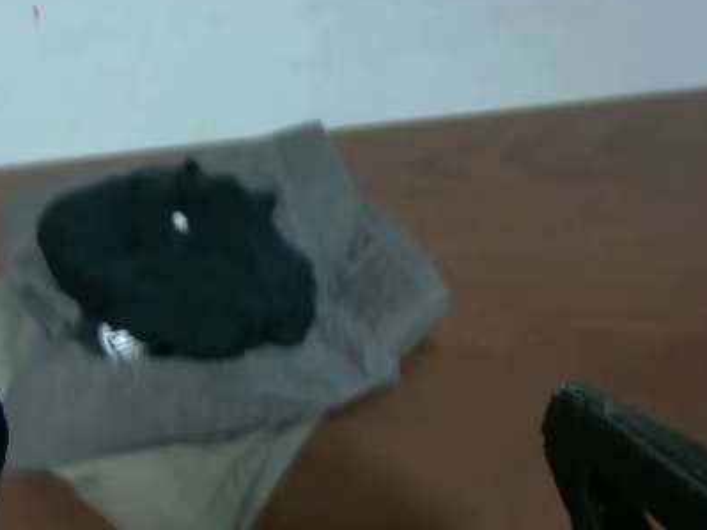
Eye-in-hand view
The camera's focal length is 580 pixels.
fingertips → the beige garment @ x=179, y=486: 22.4cm
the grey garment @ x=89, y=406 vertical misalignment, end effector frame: down: 14.6cm
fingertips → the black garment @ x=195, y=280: 22.9cm
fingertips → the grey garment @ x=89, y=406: 22.8cm
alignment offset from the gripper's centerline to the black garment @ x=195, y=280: left: 4.5cm / down: 10.3cm
